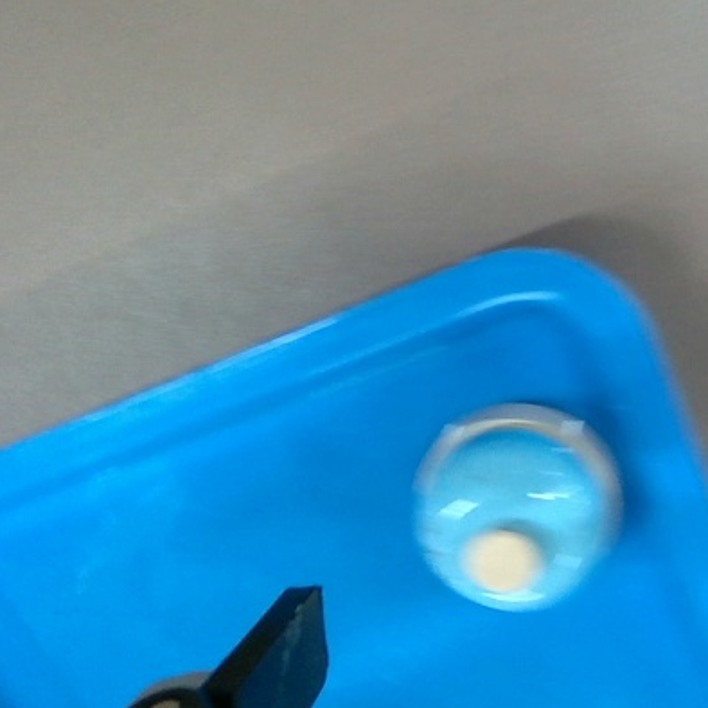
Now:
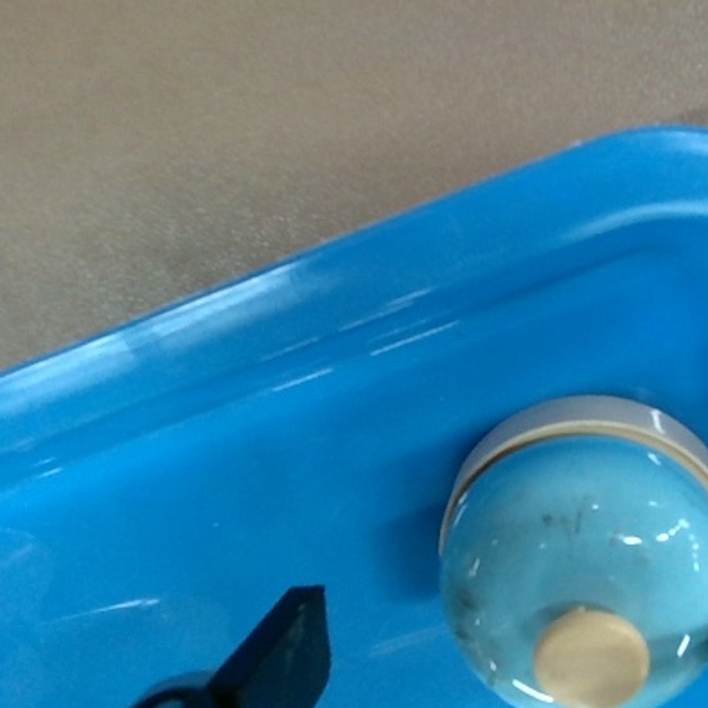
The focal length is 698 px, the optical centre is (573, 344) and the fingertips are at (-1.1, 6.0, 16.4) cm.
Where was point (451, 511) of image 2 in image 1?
[429, 477]
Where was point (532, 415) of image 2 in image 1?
[479, 414]
